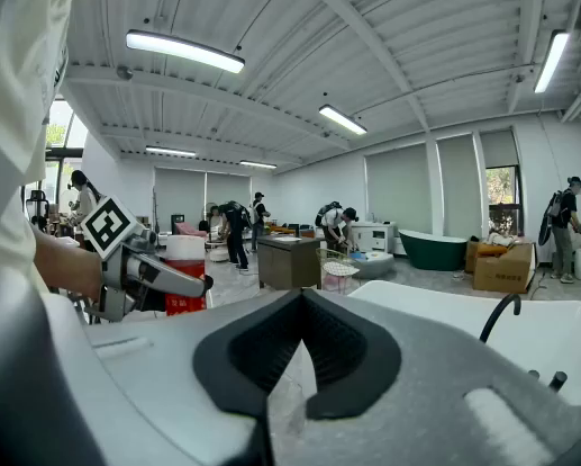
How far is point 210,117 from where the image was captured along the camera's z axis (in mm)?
2478

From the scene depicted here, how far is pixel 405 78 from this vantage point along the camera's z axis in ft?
4.242

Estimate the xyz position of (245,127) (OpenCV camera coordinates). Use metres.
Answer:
(-0.921, -2.040, 2.919)

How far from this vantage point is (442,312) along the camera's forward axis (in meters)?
0.729

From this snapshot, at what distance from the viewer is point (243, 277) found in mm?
2717

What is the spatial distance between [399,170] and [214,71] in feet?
12.022

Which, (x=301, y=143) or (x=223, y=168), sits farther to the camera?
(x=223, y=168)

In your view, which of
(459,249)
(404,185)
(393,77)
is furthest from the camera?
(404,185)

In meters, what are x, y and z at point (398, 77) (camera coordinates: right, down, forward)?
(1.221, -1.749, 1.228)

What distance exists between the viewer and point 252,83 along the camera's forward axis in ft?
5.502

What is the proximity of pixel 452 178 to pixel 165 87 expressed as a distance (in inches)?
183.53

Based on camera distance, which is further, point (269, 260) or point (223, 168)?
point (223, 168)

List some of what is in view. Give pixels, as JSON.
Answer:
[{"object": "tub", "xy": [471, 319]}]

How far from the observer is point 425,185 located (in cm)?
264.8

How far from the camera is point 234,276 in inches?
109.05

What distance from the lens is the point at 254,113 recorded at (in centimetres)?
210.1

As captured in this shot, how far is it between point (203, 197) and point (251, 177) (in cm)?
161.7

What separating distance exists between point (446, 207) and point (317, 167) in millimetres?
3468
